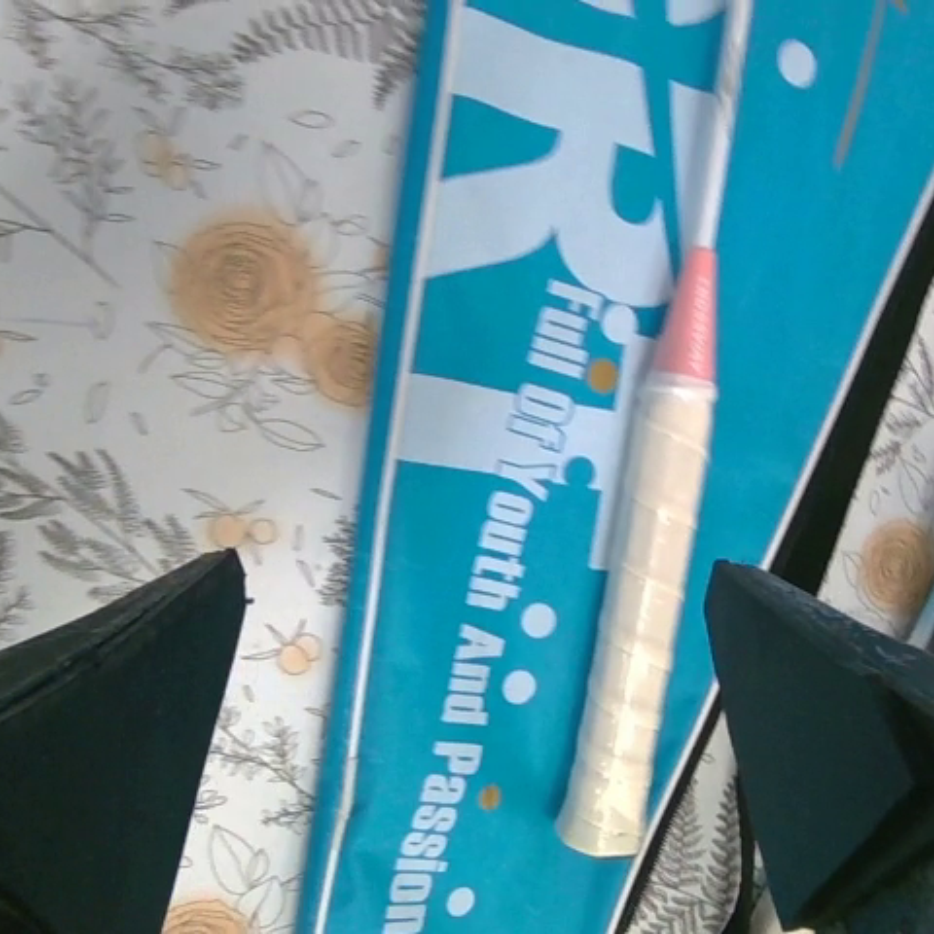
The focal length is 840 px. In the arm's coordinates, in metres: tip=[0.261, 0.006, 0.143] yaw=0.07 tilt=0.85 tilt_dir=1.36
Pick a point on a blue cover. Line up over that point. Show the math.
Blue cover: pixel (559, 98)
Where the gripper would land: (358, 508)
Offset right in the picture ≈ 0.066 m
Offset up in the picture ≈ 0.135 m
Picture right, in the arm's axes = (cos(yaw), sin(yaw)) = (cos(0.07), sin(0.07)) = (0.998, 0.070)
Picture up, in the arm's axes = (-sin(yaw), cos(yaw)) = (-0.070, 0.998)
Move = offset right × picture right + offset up × picture up = 0.066 × (0.998, 0.070) + 0.135 × (-0.070, 0.998) = (0.056, 0.139) m
New position = tip + move = (0.261, 0.006) + (0.056, 0.139) = (0.317, 0.145) m
Length of the move = √(0.056² + 0.139²) = 0.150 m
Lined up before the move (within 0.02 m)? 0.150 ≥ 0.02, so no
